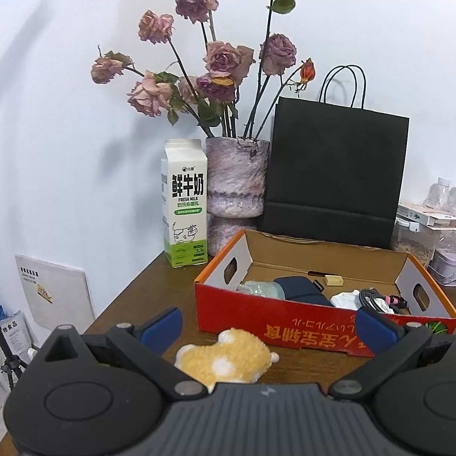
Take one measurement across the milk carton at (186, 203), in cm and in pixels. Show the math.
Physical size ≈ 7.9 cm
Edge pixels: (162, 203), (206, 203)
Size in the image = 206 - 162 = 44 px
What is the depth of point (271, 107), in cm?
51.6
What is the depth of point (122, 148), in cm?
58.3
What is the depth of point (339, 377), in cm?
26.9
